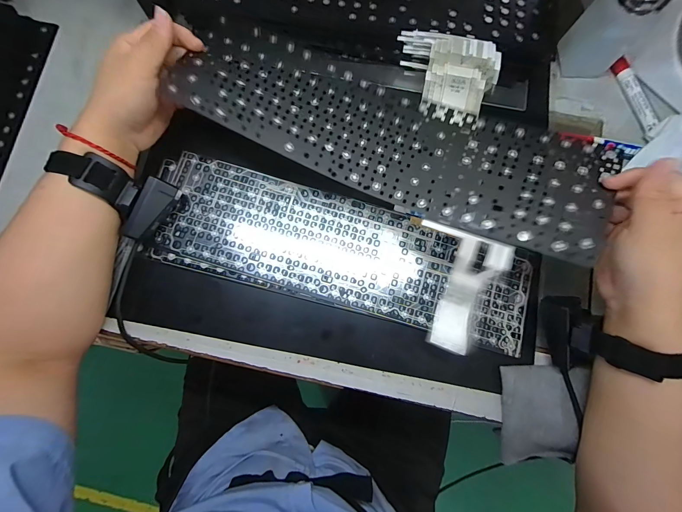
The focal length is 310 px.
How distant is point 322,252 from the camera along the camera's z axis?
13.85 inches

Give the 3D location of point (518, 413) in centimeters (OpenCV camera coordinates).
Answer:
(18.7, 16.5, 32.6)

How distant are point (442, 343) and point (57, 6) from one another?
64.4 cm

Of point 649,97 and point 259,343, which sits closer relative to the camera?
point 259,343

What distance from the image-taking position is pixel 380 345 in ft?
1.106

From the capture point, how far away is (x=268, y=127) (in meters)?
0.304

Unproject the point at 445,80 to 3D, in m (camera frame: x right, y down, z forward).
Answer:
(0.117, -0.197, 0.347)

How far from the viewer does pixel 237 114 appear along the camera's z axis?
0.300 m

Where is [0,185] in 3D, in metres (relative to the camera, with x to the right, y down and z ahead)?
(-0.396, -0.082, 0.359)

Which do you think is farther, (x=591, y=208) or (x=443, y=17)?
(x=443, y=17)

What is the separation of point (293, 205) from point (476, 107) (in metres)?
0.236

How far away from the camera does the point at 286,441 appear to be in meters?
0.497

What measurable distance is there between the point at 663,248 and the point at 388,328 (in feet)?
0.773

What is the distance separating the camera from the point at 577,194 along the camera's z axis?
27.7cm

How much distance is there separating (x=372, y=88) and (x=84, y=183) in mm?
297

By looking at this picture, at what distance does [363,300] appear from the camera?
342mm

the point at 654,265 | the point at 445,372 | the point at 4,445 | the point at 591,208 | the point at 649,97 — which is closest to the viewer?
the point at 4,445

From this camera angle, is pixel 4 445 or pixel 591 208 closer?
pixel 4 445

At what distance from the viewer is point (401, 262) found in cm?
35.2

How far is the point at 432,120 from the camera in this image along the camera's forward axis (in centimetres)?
32.2

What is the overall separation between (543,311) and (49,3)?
74.2 cm

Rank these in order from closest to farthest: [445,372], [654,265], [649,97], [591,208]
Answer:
[654,265] < [591,208] < [445,372] < [649,97]

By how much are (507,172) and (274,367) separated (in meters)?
0.306
